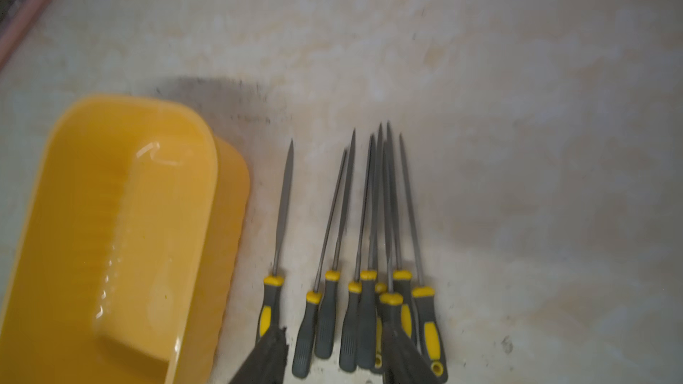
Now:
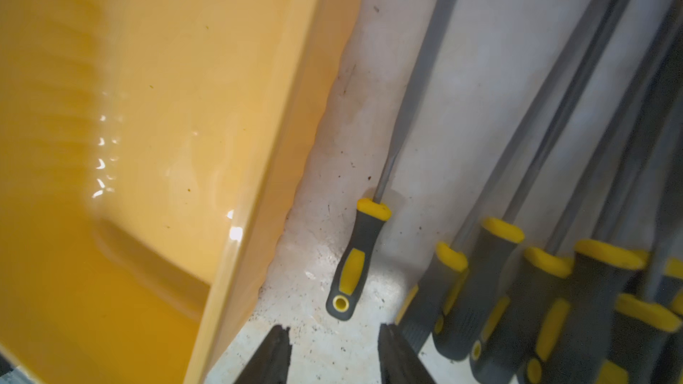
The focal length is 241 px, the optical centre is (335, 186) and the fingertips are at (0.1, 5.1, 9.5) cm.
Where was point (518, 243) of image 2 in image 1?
[337, 281]
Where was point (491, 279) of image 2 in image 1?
[330, 303]
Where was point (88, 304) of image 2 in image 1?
out of view
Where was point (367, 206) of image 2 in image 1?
[268, 280]
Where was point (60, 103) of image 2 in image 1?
[86, 259]
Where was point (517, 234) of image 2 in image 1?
[336, 276]
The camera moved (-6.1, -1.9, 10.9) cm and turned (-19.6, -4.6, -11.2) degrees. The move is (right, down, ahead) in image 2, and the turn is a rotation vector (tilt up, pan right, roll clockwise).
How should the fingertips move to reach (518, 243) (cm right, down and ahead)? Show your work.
Same point in image 1: (337, 281)
Lens distortion: small
With the camera's turn undone = (337, 281) rotated by (19.6, 4.6, 11.2) degrees = (346, 195)
Disparity in x = 346 - 518 = -172 px
Pixels from centre = 346 - 335 = 11 px
Depth = (focal length × move right - pixels from centre × move ahead) / disparity = (241 × (-6.1) - 11 × 10.9) / (-172) = (-1470.1 - 119.9) / (-172) = -1590 / (-172) = 9.2 cm
Right of the camera ≈ 7.0 cm
Down from the camera ≈ 2.0 cm
From the fingertips = (right, down, depth) - fingertips = (7.0, 2.0, 9.2) - (0.1, 5.1, 9.5) = (6.9, -3.1, -0.3) cm
Between the fingers? no
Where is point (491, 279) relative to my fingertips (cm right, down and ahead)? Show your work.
Same point in image 1: (330, 303)
Lens distortion: small
With the camera's turn undone = (330, 303) rotated by (19.6, 4.6, 11.2) degrees = (336, 212)
Disparity in x = 336 - 491 = -155 px
Pixels from centre = 336 - 335 = 1 px
Depth = (focal length × move right - pixels from centre × move ahead) / disparity = (241 × (-6.1) - 1 × 10.9) / (-155) = (-1470.1 - 10.9) / (-155) = -1481 / (-155) = 9.6 cm
Right of the camera ≈ 6.2 cm
Down from the camera ≈ 3.4 cm
From the fingertips = (right, down, depth) - fingertips = (6.2, 3.4, 9.6) - (0.1, 5.1, 9.5) = (6.1, -1.7, 0.1) cm
Between the fingers? no
